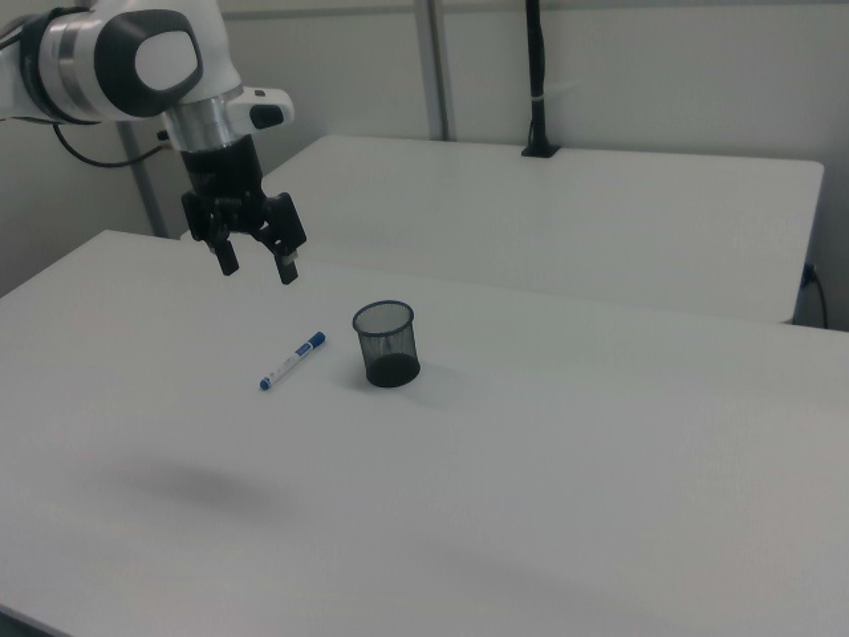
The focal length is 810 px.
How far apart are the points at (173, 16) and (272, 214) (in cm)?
21.2
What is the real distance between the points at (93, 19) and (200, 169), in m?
0.18
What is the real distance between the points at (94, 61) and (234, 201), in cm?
22.1
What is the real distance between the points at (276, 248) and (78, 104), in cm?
24.3
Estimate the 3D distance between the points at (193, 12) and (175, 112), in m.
0.10
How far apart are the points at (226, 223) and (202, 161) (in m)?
0.09
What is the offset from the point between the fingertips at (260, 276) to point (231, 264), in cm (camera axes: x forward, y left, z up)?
1.8, 3.8, 1.5
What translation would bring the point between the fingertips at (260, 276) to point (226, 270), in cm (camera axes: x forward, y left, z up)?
1.2, 4.3, 0.8
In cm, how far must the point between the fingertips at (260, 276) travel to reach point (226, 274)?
4.6
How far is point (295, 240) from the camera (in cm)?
86.5
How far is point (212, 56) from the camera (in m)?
0.78
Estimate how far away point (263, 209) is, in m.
0.86
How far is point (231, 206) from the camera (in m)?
0.87
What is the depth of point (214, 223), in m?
0.89
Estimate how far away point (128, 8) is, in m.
0.70
